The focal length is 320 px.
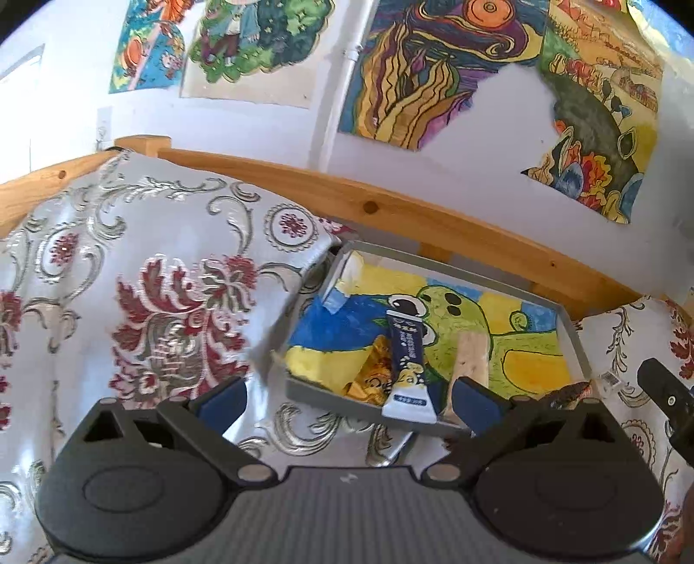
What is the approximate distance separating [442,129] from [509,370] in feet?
1.16

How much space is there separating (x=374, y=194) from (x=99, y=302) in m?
0.36

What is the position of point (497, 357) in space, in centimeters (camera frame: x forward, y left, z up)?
(36.8, -18.4, -7.0)

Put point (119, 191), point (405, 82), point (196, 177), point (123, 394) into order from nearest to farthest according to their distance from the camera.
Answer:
point (123, 394) → point (119, 191) → point (196, 177) → point (405, 82)

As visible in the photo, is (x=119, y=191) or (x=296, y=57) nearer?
(x=119, y=191)

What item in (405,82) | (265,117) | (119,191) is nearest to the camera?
(119,191)

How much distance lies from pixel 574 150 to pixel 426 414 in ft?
1.54

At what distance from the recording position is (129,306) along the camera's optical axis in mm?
243

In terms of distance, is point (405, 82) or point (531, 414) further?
point (405, 82)

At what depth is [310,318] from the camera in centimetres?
31.9

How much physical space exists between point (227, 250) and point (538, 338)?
0.42 metres

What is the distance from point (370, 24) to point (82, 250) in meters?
0.49

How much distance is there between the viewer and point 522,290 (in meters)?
0.44

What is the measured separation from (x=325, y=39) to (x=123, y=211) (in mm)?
384

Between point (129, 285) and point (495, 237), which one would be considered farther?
point (495, 237)

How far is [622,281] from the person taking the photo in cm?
45.7

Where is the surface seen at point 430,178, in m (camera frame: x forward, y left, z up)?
(0.461, -0.125, 0.189)

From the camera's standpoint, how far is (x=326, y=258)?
1.376ft

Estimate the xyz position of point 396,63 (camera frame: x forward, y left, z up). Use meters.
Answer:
(0.382, -0.069, 0.356)

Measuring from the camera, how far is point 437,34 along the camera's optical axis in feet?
1.13

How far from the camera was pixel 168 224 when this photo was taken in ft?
0.95

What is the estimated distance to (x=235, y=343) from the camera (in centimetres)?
28.2

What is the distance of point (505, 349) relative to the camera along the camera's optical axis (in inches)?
14.96
